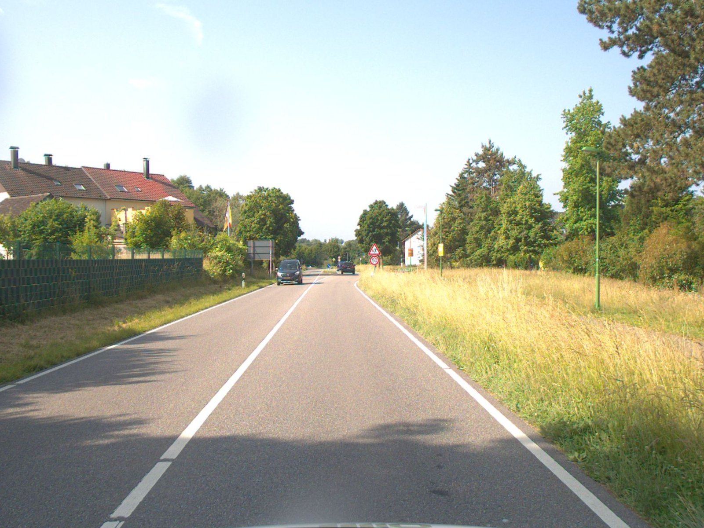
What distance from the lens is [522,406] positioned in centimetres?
774

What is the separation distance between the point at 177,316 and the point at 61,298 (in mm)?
3448

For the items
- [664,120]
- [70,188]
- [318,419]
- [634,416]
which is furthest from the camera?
[70,188]

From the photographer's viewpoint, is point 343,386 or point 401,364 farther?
point 401,364

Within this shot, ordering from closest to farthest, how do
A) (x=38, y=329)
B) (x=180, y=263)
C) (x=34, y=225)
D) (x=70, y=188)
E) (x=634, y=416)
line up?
(x=634, y=416) → (x=38, y=329) → (x=180, y=263) → (x=34, y=225) → (x=70, y=188)

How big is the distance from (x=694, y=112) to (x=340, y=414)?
22204 millimetres

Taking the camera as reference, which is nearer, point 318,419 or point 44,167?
point 318,419

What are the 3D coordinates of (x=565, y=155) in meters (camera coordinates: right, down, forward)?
(22.32, -10.85, 74.67)

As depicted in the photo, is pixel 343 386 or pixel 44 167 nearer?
pixel 343 386

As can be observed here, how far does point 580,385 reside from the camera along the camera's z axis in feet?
23.1

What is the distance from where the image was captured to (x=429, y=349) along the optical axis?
13.0 m

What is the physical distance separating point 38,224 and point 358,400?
168ft

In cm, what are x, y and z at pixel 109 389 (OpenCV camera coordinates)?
(-310, 153, 904)

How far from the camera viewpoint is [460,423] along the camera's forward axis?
7.03 meters

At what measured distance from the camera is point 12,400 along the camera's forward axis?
338 inches

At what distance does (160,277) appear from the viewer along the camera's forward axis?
3103 centimetres

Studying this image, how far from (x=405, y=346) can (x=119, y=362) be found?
16.8 feet

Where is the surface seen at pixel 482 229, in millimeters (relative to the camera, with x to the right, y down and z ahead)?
(14506, -3733, 79484)

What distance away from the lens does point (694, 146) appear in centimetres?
2490

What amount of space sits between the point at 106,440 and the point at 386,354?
6.57m

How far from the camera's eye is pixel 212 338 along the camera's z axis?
15023 millimetres

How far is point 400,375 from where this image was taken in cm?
997

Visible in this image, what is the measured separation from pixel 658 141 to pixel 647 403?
24.1 meters
